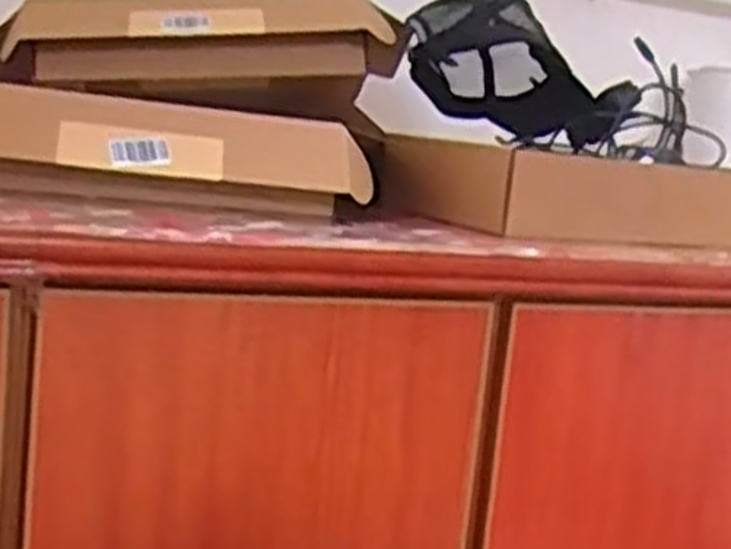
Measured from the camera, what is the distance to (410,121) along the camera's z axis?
1190mm

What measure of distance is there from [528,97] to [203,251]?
1.790 feet

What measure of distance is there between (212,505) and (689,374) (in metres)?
0.449

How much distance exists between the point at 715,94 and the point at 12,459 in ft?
3.589

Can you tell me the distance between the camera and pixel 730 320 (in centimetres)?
99.5

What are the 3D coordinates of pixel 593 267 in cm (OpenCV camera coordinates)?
(19.2, -0.6, 90.7)

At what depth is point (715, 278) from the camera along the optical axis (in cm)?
97.4

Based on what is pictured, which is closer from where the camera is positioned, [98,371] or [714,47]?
[98,371]

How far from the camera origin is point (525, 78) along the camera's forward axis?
1204 mm

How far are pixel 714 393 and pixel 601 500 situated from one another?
14.8 centimetres

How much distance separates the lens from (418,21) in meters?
1.158

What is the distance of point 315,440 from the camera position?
861mm

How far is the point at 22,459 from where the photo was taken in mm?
787

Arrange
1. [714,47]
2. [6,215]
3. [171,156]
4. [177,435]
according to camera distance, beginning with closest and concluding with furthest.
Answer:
1. [6,215]
2. [177,435]
3. [171,156]
4. [714,47]

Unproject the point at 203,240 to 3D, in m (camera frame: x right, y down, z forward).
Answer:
(-0.117, -0.025, 0.791)

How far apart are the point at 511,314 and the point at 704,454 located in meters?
0.252

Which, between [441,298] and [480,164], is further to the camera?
[480,164]

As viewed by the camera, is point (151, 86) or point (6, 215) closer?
point (6, 215)

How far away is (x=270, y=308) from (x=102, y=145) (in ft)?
0.715

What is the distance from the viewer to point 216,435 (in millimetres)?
832

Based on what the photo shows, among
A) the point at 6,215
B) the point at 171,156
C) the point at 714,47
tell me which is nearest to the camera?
the point at 6,215

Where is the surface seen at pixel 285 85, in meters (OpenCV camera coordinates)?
(-0.087, -0.205, 1.178)

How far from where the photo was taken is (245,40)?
1107 mm
